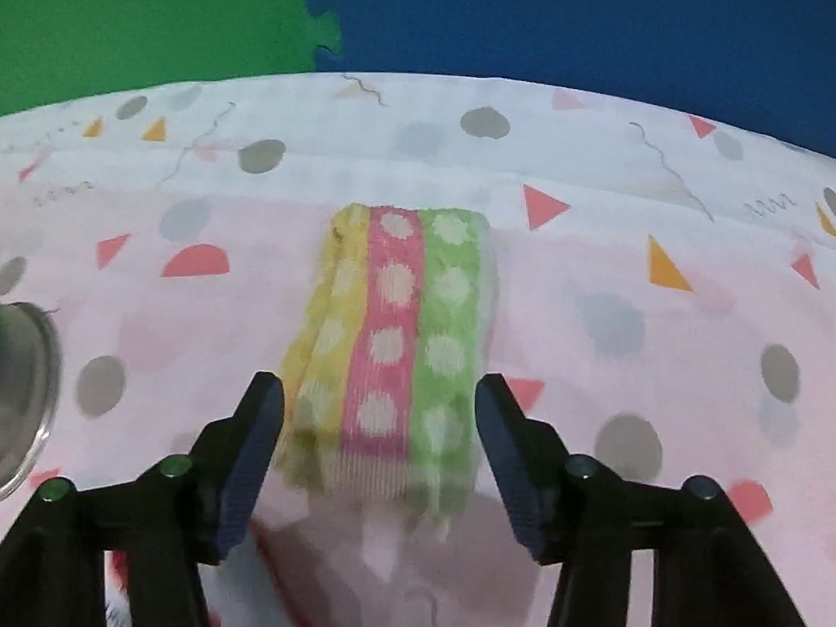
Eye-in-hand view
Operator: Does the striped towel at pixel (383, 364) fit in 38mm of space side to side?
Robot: no
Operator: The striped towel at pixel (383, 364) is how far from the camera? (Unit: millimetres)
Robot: About 145mm from the camera.
